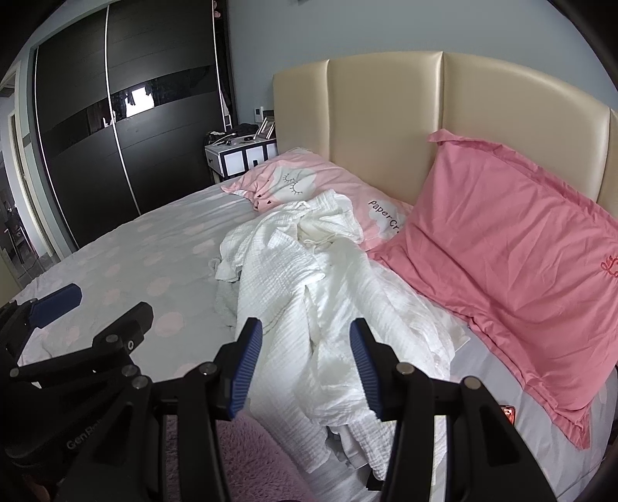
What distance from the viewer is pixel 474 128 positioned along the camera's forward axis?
387 millimetres

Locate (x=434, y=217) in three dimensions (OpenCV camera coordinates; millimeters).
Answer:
(287, -96, 468)

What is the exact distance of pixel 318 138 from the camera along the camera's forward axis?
0.912 metres

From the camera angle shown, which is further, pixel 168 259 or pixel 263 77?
pixel 263 77

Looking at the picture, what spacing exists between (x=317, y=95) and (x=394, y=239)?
67.2 centimetres

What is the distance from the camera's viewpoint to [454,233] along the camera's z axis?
1.410ft

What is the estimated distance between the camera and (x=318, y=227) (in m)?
0.566

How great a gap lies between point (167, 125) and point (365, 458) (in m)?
2.119

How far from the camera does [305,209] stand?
0.633 metres

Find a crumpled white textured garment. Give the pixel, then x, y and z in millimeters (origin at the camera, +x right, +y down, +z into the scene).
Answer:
(309, 294), at (5, 48, 340)

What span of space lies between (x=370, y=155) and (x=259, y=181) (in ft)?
1.396

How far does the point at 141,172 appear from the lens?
1.472 m

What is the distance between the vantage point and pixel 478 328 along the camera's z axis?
14.34 inches

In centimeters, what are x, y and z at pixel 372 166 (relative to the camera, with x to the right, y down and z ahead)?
(23.0, -32.5, 75.0)

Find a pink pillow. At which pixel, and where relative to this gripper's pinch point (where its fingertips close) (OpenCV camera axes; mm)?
(510,247), offset (395, -62, 204)

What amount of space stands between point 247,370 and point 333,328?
234mm

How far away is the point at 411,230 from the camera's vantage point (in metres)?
0.531

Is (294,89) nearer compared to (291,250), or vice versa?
(291,250)

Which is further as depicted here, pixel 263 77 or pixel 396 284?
pixel 263 77
